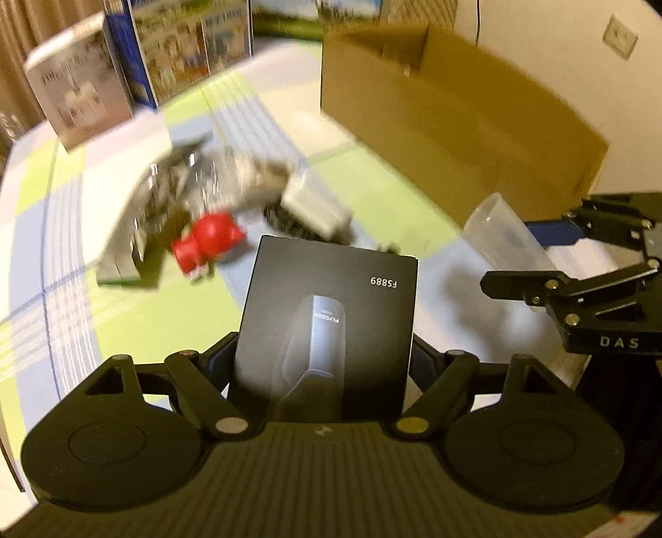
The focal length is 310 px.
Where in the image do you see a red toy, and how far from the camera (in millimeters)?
(207, 242), 259 millimeters

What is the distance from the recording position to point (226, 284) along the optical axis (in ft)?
0.912

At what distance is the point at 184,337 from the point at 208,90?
0.406 metres

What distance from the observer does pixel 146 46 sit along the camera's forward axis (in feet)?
1.005

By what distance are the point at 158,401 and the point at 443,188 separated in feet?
1.125

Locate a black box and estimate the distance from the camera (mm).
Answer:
(331, 315), 133 mm

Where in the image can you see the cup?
(503, 232)

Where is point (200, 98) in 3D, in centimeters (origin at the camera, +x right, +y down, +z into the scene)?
(-19.9, -26.5, 42.1)

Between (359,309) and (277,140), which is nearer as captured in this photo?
(359,309)

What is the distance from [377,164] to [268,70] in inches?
11.56

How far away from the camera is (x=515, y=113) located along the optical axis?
35.0 centimetres

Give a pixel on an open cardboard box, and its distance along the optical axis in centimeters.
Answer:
(447,124), 24.6 centimeters

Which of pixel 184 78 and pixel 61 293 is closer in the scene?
pixel 61 293

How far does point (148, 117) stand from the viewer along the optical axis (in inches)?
15.65

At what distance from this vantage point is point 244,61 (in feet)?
1.578

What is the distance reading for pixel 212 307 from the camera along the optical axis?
10.47 inches

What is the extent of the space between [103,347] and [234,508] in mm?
285

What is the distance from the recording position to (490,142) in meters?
0.219

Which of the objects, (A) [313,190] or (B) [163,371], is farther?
(A) [313,190]

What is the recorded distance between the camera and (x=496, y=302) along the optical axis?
278 millimetres

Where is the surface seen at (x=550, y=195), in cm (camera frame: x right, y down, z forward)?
(18.1, -5.4, 19.4)

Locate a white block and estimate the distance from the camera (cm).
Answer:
[315,207], 25.1 cm
